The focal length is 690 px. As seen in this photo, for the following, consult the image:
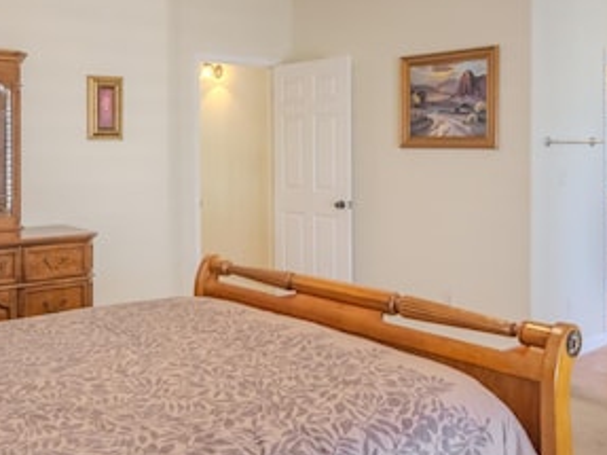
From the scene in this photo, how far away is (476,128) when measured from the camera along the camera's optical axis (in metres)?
4.57

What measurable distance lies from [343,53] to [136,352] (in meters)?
3.71

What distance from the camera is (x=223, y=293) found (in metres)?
2.89

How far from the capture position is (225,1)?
5070mm

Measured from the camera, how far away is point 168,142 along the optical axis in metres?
4.47

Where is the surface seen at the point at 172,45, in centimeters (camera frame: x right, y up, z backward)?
(-90, 125, -453)

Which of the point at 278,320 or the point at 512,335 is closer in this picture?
the point at 512,335

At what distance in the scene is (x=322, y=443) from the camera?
1518mm

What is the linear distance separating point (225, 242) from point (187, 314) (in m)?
3.85

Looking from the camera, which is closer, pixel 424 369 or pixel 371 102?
pixel 424 369

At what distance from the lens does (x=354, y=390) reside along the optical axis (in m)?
1.75

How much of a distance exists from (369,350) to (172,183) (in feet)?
9.38

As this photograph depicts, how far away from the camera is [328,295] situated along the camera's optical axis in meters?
2.53

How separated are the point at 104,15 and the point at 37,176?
1096mm

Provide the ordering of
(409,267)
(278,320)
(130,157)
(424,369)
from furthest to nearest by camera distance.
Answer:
(409,267)
(130,157)
(278,320)
(424,369)

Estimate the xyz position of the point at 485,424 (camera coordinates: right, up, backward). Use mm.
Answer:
(416, -461, -1808)

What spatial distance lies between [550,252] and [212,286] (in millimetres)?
2505

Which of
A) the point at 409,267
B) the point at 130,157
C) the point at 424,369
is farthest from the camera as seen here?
the point at 409,267

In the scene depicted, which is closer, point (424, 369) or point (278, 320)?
point (424, 369)

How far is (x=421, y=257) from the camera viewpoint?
495cm

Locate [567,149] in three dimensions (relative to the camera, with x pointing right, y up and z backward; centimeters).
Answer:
(162, 52, -468)

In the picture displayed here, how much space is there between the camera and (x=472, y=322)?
2081mm

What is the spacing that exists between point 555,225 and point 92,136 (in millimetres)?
2911
